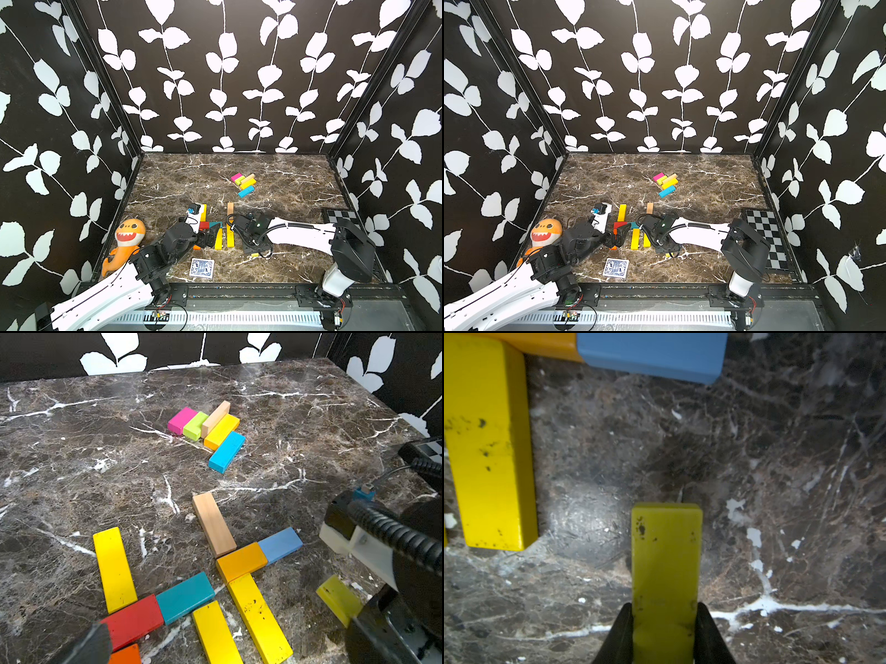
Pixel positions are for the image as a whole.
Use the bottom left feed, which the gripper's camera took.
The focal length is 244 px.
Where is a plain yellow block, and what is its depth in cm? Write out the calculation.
Position in the image: (223, 656)
Opposite edges: (209, 663), (239, 653)
Span in the image = √((239 − 209)² + (663 − 653)²) = 32 px
Physical span ≈ 3.1 cm
Depth = focal length × physical span ÷ span in the image = 244 × 3.1 ÷ 32 = 23.6 cm
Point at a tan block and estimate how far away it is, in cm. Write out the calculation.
Position in the image: (213, 525)
Opposite edges: (199, 494), (227, 554)
Span in the image = √((227 − 199)² + (554 − 494)²) = 66 px
Physical span ≈ 9.1 cm
Depth = focal length × physical span ÷ span in the image = 244 × 9.1 ÷ 66 = 33.6 cm
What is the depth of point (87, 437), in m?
0.401
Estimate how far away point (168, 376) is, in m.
0.553
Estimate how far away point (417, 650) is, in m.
0.168
